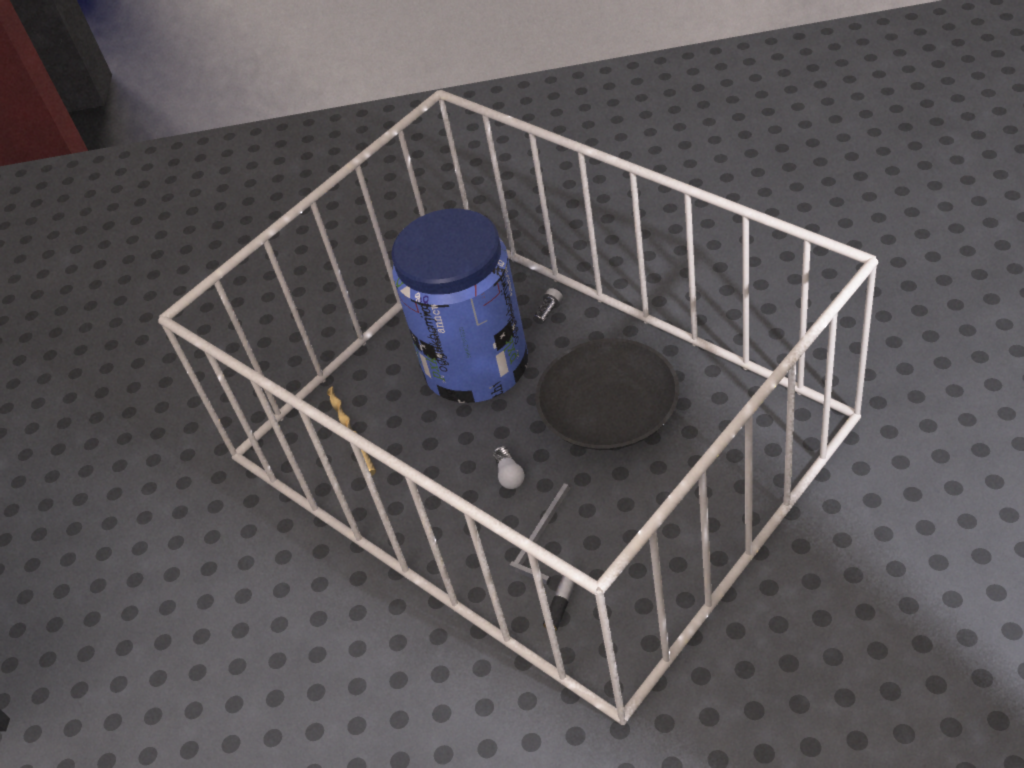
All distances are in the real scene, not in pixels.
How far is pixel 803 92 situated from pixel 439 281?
0.49 metres

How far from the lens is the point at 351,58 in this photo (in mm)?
2675

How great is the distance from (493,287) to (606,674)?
28.1 cm

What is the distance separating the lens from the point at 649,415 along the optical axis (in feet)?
2.92

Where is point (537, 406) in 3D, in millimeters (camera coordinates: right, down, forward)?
(19, 17, 887)

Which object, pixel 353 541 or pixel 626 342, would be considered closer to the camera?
pixel 353 541

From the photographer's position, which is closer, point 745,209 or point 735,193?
point 745,209

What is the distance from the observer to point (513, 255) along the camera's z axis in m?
1.03

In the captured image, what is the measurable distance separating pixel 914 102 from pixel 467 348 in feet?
1.68

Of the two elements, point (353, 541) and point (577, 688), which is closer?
point (577, 688)

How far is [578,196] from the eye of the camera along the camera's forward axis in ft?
3.53

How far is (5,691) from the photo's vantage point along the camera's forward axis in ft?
2.70

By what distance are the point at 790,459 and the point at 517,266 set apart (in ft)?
1.12

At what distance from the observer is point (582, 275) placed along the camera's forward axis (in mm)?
1008

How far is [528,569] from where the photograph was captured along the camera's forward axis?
0.82m

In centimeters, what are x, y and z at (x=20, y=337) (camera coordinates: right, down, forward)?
(-44.2, -4.2, 106.5)

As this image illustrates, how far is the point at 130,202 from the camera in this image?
3.847 feet

